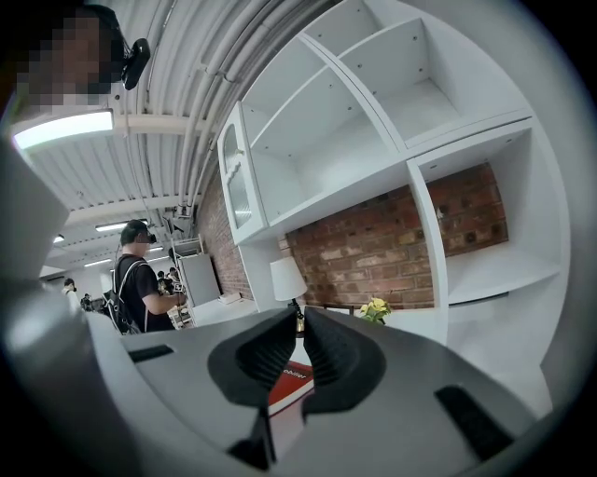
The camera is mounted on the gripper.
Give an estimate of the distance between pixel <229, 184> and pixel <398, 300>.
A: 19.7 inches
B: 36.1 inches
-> B
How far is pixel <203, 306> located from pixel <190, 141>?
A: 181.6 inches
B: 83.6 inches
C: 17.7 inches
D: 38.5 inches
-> B
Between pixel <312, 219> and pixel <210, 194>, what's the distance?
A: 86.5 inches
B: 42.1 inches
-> A
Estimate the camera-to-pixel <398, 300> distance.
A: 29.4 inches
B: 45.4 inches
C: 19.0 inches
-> C
